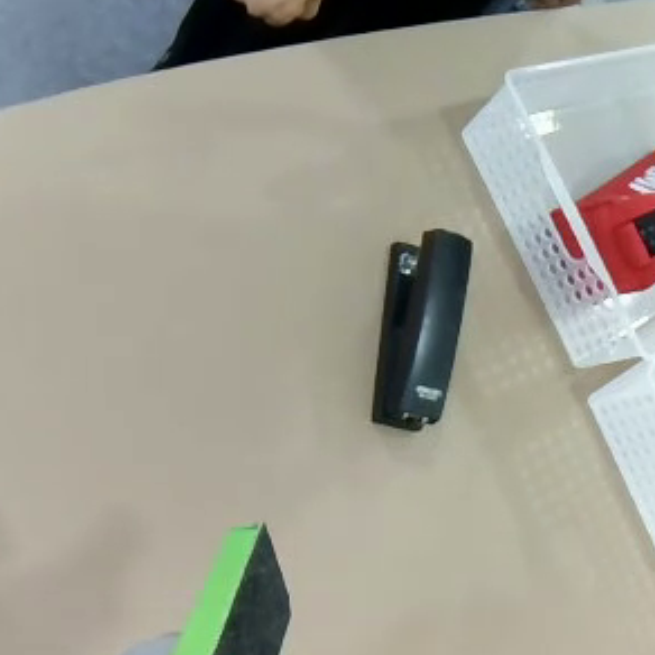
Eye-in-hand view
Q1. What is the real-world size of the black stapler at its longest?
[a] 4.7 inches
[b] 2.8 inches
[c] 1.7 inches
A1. a

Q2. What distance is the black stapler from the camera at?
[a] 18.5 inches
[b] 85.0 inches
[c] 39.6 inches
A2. a

